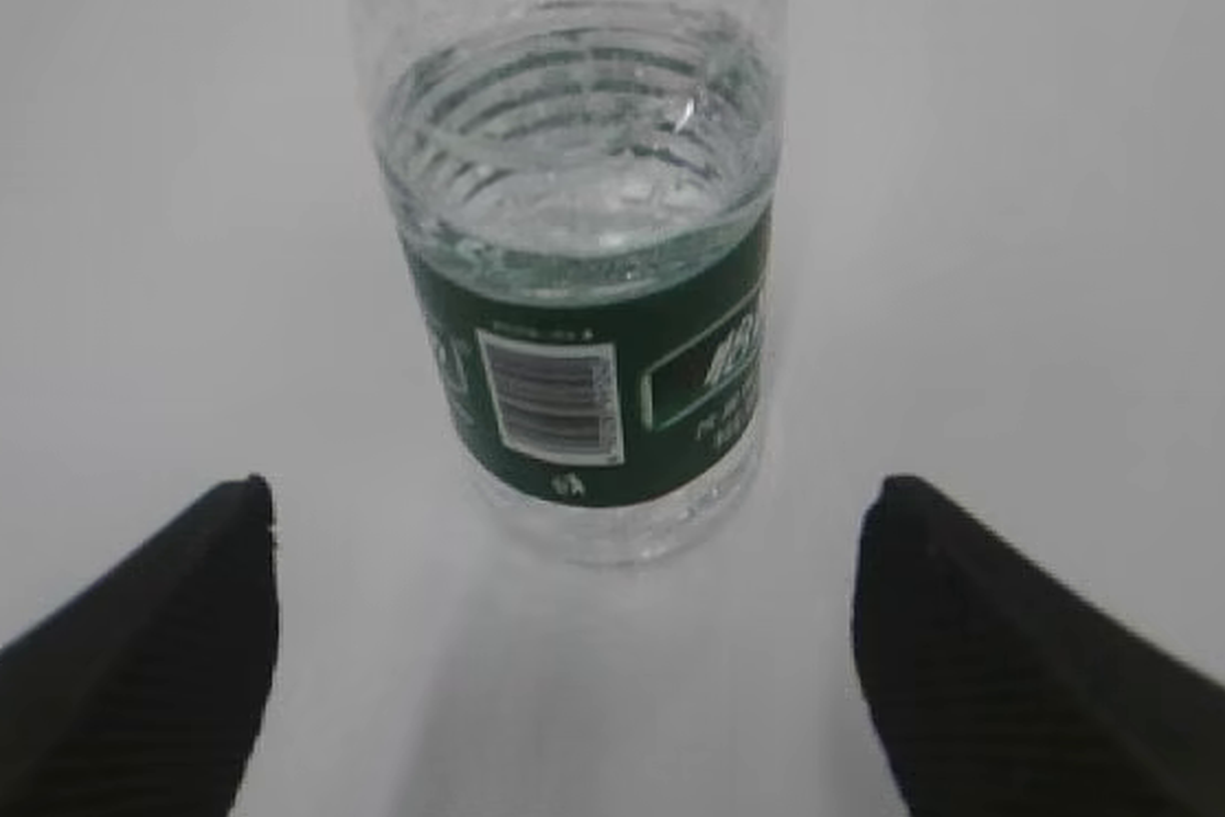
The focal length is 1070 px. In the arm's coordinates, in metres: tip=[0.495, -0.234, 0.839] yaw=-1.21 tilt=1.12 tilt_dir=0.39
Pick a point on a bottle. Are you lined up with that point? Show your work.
Bottle: pixel (576, 400)
Where the gripper would land, going straight down: (586, 752)
Offset right in the image ≈ 0.001 m
Offset up in the image ≈ 0.035 m
Image right, in the arm's axes = (cos(yaw), sin(yaw)) = (cos(-1.21), sin(-1.21)) = (0.353, -0.936)
Image up, in the arm's axes = (-sin(yaw), cos(yaw)) = (0.936, 0.353)
Move = offset right × image right + offset up × image up = 0.001 × (0.353, -0.936) + 0.035 × (0.936, 0.353) = (0.033, 0.011) m
Target = tip + move = (0.495, -0.234) + (0.033, 0.011) = (0.528, -0.223) m
Distance to move = √(0.033² + 0.011²) = 0.035 m
Lined up (within 0.02 m)? 0.035 ≥ 0.02, so no
